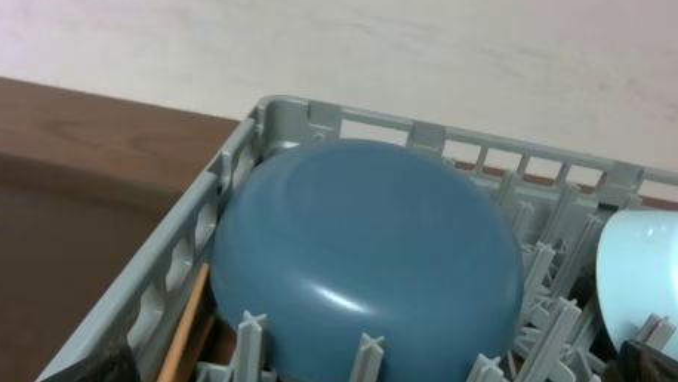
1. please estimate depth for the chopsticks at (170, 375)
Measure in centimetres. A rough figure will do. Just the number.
23
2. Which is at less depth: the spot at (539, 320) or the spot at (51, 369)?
spot at (51, 369)
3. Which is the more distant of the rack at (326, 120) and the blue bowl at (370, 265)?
rack
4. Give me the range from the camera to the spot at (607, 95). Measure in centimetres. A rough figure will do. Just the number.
55
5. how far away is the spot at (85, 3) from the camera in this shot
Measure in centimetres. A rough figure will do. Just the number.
56
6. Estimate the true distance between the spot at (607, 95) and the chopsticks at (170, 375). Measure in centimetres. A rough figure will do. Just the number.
54
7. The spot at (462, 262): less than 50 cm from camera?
Yes.
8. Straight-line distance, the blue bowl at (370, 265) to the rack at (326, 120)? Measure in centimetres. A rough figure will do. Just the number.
22
